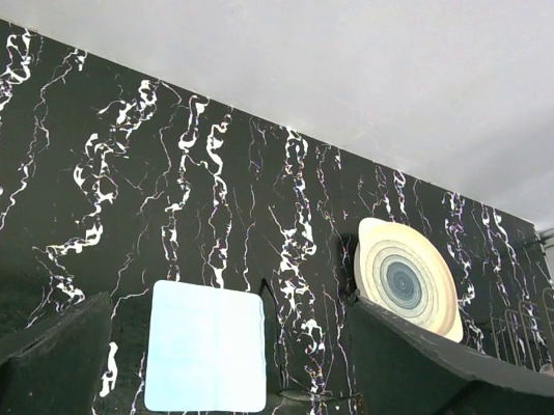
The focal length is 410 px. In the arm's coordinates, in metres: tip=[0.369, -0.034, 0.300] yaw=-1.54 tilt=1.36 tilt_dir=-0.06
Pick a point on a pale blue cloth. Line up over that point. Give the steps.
Pale blue cloth: pixel (206, 358)
Going straight down, the gripper lands at: (106, 397)
Offset right in the image ≈ 0.099 m
Offset up in the image ≈ 0.047 m
Image right, in the arm's axes = (cos(yaw), sin(yaw)) = (cos(-1.54), sin(-1.54)) = (0.031, -1.000)
Image up, in the arm's axes = (-sin(yaw), cos(yaw)) = (1.000, 0.031)
Move = offset right · image right + offset up · image up = 0.099 · (0.031, -1.000) + 0.047 · (1.000, 0.031) = (0.050, -0.098) m
New position = tip + move = (0.369, -0.034) + (0.050, -0.098) = (0.419, -0.132) m
Distance to move = √(0.050² + (-0.098)²) = 0.110 m
Lined up to begin with (within 0.02 m)? 0.110 ≥ 0.02, so no
